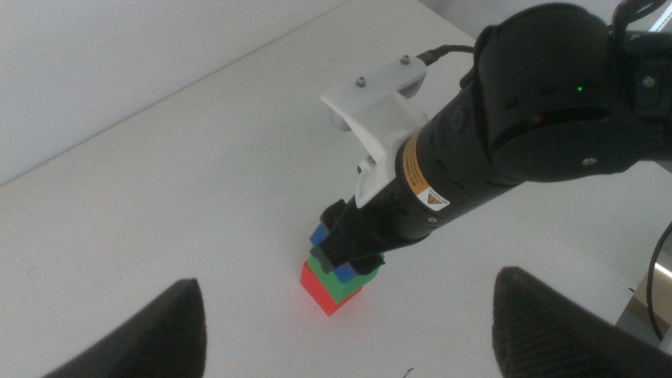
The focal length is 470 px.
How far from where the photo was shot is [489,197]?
9.92 inches

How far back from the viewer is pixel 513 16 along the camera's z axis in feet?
0.707

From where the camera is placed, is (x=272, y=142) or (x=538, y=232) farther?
(x=272, y=142)

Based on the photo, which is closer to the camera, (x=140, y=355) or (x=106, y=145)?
(x=140, y=355)

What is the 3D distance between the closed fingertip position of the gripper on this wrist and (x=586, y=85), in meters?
0.137

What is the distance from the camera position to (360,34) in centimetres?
83.4

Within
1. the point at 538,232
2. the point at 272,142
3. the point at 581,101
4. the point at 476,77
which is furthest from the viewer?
the point at 272,142

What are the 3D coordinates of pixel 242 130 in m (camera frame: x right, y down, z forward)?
(-0.132, -0.083, 0.672)

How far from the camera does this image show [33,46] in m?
0.476

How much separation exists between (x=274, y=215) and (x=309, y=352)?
0.176 metres

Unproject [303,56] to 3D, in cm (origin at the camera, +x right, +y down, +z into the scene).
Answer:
(-5.2, -21.9, 78.2)

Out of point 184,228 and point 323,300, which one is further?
point 184,228

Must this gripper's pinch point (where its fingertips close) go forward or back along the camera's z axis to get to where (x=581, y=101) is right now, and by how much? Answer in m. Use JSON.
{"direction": "forward", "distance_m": 0.067}

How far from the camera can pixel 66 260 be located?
1.728 feet

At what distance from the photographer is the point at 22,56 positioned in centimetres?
47.3

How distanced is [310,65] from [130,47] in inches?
11.39

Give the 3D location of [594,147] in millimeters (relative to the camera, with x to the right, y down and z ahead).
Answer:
(107, -17, 197)

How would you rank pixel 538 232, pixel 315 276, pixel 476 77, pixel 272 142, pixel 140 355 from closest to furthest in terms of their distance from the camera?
1. pixel 140 355
2. pixel 476 77
3. pixel 315 276
4. pixel 538 232
5. pixel 272 142

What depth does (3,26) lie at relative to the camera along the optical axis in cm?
44.2

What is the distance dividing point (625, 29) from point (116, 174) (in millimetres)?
571

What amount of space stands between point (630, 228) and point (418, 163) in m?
0.502

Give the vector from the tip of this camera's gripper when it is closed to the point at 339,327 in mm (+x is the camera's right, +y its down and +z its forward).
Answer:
(0, 118, 395)

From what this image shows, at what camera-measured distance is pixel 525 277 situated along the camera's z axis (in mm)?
109

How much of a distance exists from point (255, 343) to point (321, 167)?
9.87 inches

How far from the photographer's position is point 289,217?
59.4 cm

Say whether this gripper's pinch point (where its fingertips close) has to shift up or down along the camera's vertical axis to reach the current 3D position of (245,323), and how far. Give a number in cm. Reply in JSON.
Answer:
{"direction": "down", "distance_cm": 11.2}

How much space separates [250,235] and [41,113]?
0.267m
